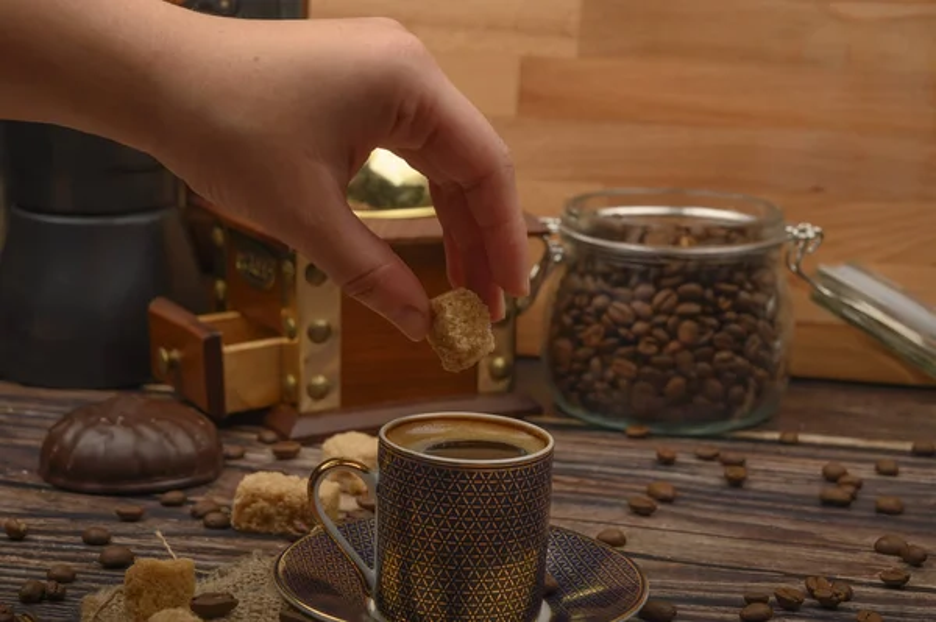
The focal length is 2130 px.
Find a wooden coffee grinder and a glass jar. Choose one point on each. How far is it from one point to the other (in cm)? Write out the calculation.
Wooden coffee grinder: pixel (322, 328), depth ≈ 98.2 cm
Glass jar: pixel (668, 311), depth ≈ 99.1 cm
Gap across the image ≈ 16.1 cm
Depth gap = 99.1 - 98.2 = 0.9 cm
Straight-line distance = sqrt(gap across the image^2 + depth gap^2) = sqrt(16.1^2 + 0.9^2) = 16.1 cm
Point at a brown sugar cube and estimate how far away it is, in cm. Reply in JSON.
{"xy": [278, 502], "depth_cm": 85.3}
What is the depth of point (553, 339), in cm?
102.8
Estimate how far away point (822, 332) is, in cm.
111.2
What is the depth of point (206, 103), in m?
0.69
